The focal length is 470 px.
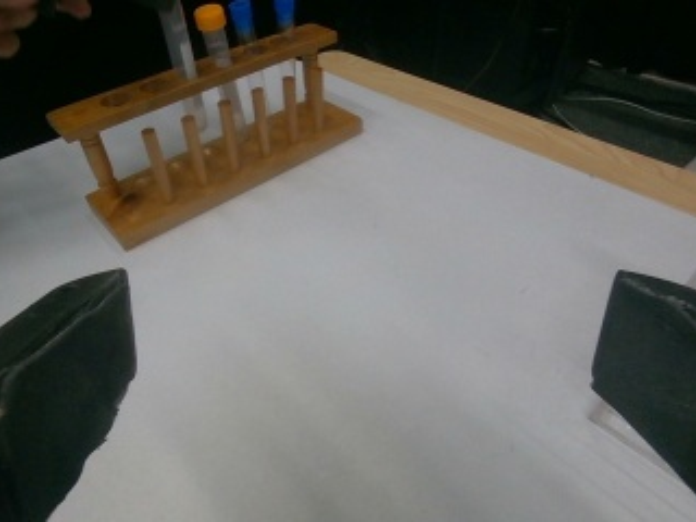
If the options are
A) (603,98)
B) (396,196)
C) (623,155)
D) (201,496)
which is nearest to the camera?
(201,496)

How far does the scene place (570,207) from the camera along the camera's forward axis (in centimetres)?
36.5

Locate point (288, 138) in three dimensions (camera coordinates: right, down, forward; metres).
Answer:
(-0.052, -0.105, 0.403)

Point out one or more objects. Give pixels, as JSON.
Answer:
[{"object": "wooden rack", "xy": [214, 142]}]

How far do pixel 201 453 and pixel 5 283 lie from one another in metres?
0.20

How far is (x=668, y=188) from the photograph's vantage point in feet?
1.37

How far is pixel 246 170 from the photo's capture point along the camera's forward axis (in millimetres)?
378

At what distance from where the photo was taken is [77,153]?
0.43m

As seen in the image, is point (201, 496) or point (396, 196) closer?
point (201, 496)

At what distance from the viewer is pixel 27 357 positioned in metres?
0.06

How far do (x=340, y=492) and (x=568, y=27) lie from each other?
1.65 m

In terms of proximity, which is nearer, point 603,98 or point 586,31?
point 586,31

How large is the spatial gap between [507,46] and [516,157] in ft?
3.99

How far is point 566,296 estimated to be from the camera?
0.992 feet

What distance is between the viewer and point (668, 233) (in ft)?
1.13

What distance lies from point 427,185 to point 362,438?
0.22 metres

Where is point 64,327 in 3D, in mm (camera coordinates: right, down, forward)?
(-41, 10, 65)

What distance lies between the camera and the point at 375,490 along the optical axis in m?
0.22
